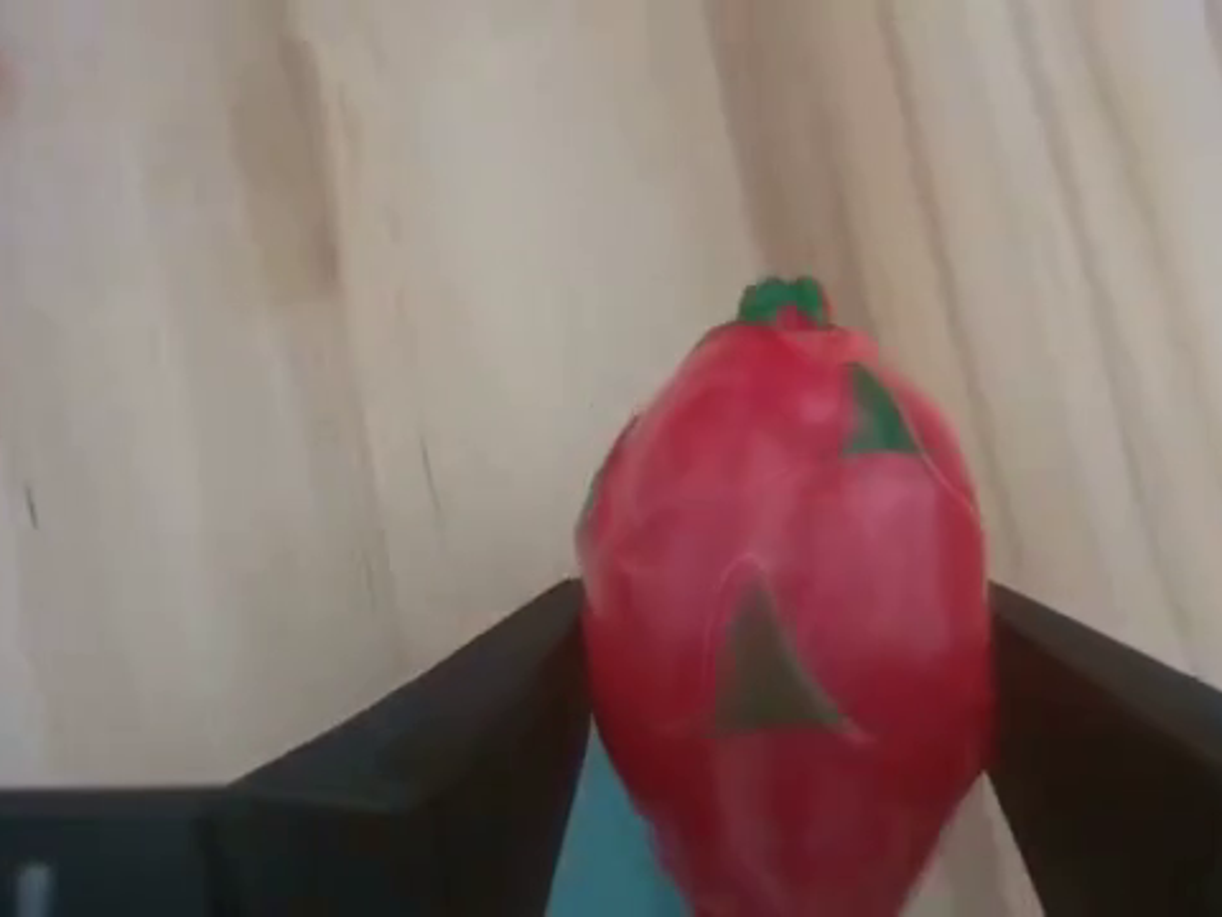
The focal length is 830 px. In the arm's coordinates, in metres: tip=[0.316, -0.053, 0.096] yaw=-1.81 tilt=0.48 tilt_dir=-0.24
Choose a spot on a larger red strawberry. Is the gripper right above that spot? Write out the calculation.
Larger red strawberry: at (785, 551)
Spot straight below the gripper: (791, 604)
Error right in the image ≈ -0.004 m
Error up in the image ≈ 0.007 m
Image right, in the arm's axes = (cos(yaw), sin(yaw)) = (cos(-1.81), sin(-1.81)) = (-0.237, -0.972)
Image up, in the arm's axes = (-sin(yaw), cos(yaw)) = (0.972, -0.237)
Move = error right · image right + error up · image up = -0.004 · (-0.237, -0.972) + 0.007 · (0.972, -0.237) = (0.008, 0.002) m
Goal = tip + move = (0.316, -0.053) + (0.008, 0.002) = (0.324, -0.051) m
Length of the move = √(0.008² + 0.002²) = 0.008 m
Lined up (within 0.02 m)? 0.008 < 0.02, so yes
